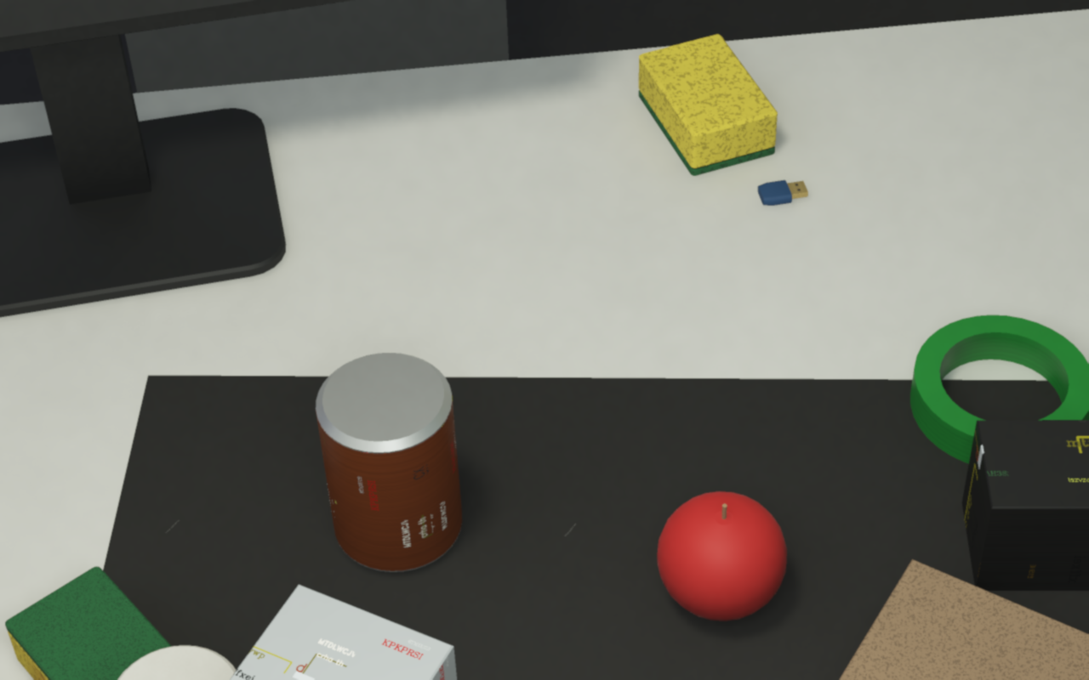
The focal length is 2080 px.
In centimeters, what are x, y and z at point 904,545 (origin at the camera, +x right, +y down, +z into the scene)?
(20.5, 11.7, 118.2)

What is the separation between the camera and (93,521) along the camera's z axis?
1211 mm

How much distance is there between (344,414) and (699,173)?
1.300ft

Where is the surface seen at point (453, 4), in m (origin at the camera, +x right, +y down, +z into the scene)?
(-0.104, -0.385, 2.380)

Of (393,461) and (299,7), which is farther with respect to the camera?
(299,7)

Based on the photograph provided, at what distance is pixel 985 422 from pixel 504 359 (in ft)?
1.012

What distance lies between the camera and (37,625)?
3.660 ft

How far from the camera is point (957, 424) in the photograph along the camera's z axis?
121.3 centimetres

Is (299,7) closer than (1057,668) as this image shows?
No

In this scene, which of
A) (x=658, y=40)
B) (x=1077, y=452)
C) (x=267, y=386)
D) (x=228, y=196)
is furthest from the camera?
(x=658, y=40)

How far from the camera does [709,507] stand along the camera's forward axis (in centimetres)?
112.2

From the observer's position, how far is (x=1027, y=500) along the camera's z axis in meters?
1.109

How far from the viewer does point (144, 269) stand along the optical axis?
1.347 meters

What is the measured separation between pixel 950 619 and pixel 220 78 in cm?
153.0

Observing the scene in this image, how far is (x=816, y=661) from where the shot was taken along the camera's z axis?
1.127 meters

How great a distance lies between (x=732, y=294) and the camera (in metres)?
1.331

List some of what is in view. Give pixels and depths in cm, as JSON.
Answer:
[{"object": "can", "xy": [390, 461], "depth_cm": 110.6}, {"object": "sponge", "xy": [707, 104], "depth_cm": 140.7}]

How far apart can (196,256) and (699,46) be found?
38.1 centimetres
